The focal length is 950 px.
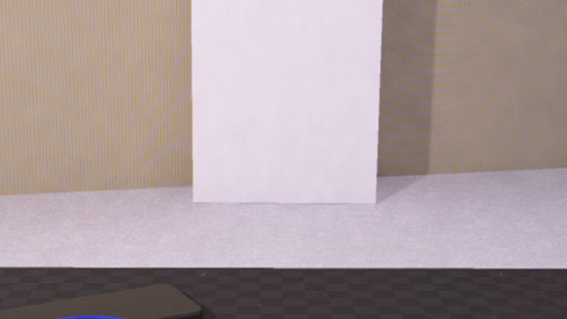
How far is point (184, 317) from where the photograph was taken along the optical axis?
27.81 inches

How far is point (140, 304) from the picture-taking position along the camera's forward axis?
0.726 metres

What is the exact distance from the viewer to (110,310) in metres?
0.713

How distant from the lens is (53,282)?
0.802 metres

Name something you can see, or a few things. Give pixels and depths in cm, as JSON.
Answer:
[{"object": "phone", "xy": [120, 303], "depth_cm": 72.8}]

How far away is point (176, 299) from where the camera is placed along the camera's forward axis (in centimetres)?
74.0
